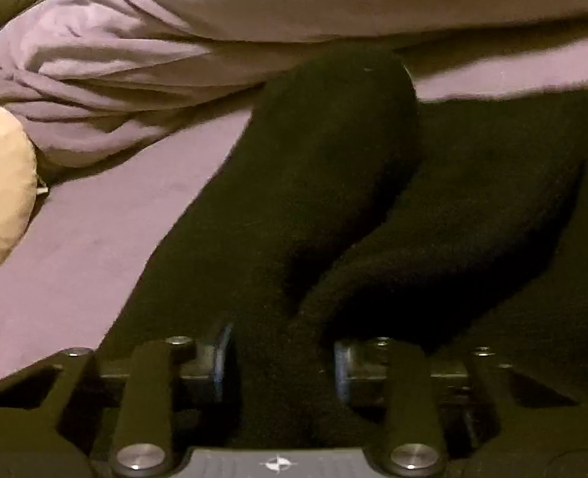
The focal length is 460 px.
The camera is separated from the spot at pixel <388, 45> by 39.5 centimeters.
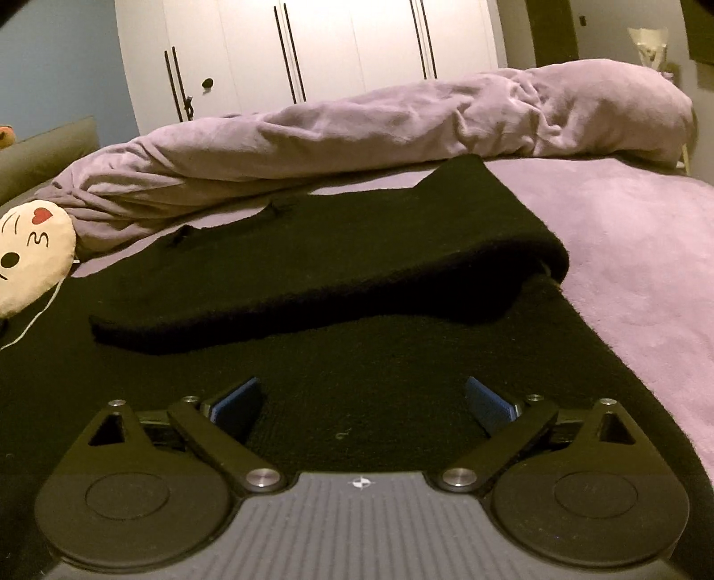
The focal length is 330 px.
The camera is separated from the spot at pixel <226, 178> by 51.0 centimeters.
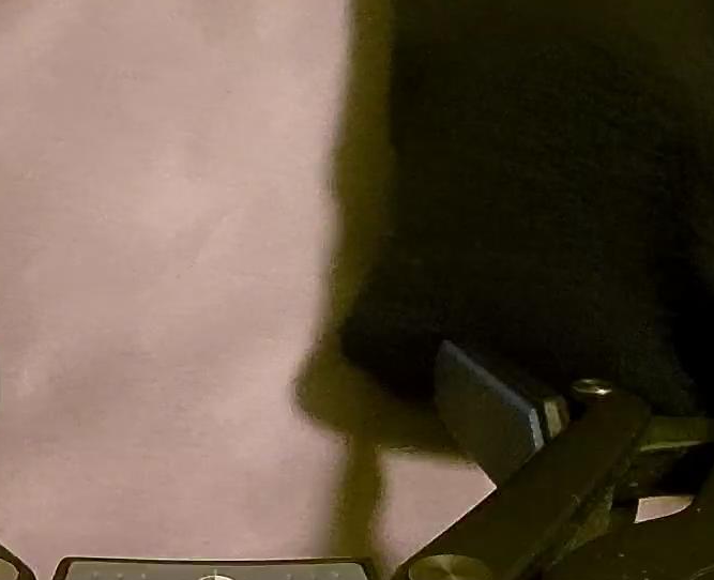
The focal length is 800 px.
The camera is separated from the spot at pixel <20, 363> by 16.4 centimeters.
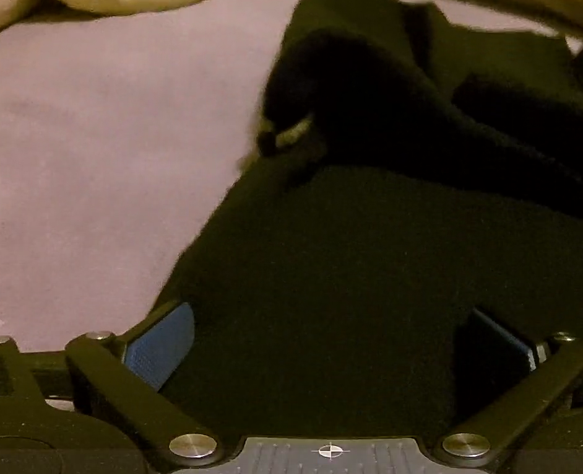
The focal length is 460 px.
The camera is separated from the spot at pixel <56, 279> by 17.2 centimeters.
